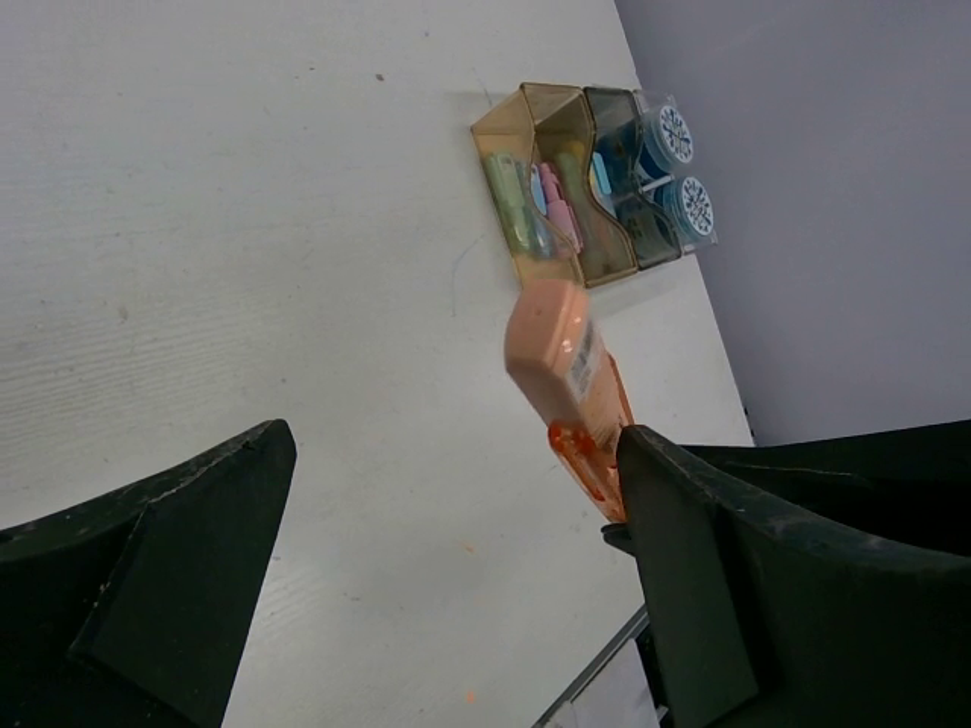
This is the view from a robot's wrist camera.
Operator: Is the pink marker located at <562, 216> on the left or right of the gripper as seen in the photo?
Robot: right
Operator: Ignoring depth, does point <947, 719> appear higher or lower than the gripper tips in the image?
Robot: lower
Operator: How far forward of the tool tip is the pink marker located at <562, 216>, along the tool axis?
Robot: about 13.6 inches
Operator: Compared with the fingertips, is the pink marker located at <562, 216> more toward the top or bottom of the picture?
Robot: top
